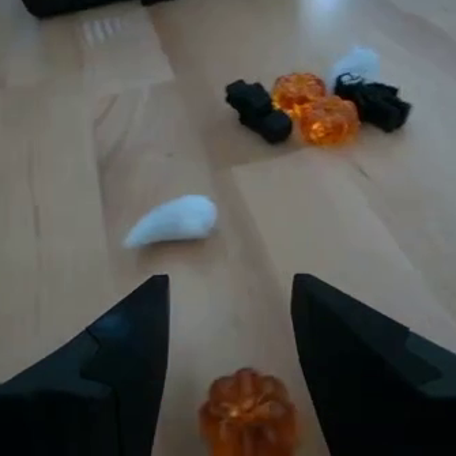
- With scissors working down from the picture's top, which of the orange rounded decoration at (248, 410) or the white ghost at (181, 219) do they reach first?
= the white ghost
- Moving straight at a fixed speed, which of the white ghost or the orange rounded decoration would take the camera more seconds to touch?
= the white ghost
